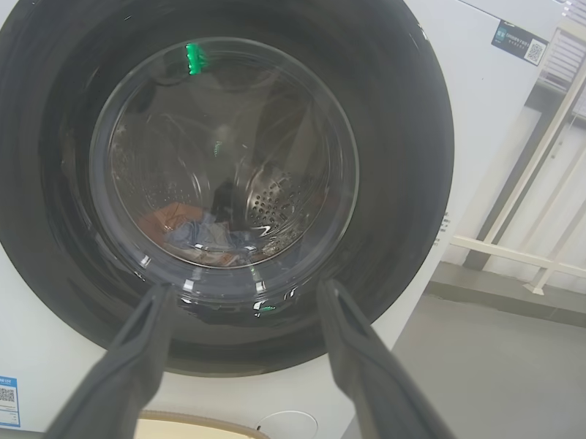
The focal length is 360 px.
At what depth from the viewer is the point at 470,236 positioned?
1.48 m

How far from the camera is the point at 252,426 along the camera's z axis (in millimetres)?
534

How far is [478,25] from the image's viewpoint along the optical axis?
36.7 cm

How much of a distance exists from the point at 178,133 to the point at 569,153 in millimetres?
1395

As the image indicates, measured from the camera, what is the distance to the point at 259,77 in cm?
35.7

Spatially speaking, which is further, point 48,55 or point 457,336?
point 457,336

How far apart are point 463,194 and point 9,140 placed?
0.48 m

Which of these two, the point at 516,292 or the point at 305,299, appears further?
the point at 516,292

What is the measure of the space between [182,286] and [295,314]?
5.62 inches

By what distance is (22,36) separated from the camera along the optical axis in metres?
0.27

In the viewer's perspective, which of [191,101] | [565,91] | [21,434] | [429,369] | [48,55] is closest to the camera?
[48,55]

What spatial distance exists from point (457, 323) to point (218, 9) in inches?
48.38

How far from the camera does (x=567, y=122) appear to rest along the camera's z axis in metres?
1.21

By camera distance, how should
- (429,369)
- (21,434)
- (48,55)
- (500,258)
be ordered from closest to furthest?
(48,55)
(21,434)
(429,369)
(500,258)

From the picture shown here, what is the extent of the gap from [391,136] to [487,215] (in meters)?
1.29

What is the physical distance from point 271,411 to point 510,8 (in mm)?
584

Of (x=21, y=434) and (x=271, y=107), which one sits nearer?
(x=271, y=107)

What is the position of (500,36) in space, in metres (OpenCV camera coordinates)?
(0.210, -0.186, 0.376)

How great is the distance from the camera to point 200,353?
16.21 inches

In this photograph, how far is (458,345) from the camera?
3.614ft

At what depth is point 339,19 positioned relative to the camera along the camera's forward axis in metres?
0.31

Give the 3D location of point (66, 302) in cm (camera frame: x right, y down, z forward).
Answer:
(-24.8, 9.2, 36.1)

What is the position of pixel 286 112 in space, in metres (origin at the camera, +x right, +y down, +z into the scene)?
(-0.007, -0.114, 0.381)
